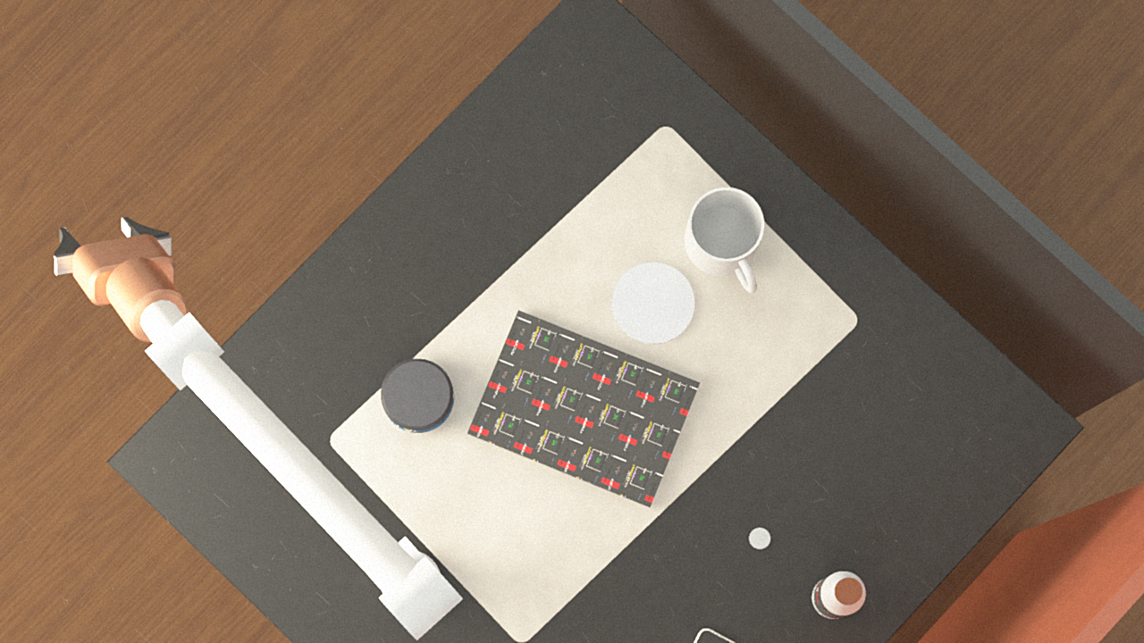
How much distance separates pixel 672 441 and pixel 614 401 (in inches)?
3.26

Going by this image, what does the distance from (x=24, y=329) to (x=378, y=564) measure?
1613mm

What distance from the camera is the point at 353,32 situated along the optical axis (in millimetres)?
3755

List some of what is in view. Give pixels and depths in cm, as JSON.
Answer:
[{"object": "coin", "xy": [760, 538], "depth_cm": 279.2}, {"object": "can", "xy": [417, 396], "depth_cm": 278.2}]

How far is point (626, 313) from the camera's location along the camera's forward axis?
283.2 cm

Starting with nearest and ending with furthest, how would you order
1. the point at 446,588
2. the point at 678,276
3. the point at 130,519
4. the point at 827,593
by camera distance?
the point at 446,588, the point at 827,593, the point at 678,276, the point at 130,519

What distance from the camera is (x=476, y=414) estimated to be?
2803 millimetres

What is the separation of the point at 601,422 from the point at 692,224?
0.263 meters

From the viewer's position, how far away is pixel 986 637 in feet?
9.726

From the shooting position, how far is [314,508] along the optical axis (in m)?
2.256

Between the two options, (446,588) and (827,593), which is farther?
(827,593)

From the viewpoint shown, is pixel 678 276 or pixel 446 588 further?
pixel 678 276

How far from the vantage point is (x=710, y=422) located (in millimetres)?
2815

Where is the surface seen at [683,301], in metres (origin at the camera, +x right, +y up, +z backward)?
(0.132, 0.024, -2.834)

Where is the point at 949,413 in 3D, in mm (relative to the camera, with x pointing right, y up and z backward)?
(446, -109, -2820)

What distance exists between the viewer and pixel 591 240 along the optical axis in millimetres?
2850

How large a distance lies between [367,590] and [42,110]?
1.291m

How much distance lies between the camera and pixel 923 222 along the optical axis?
2985mm
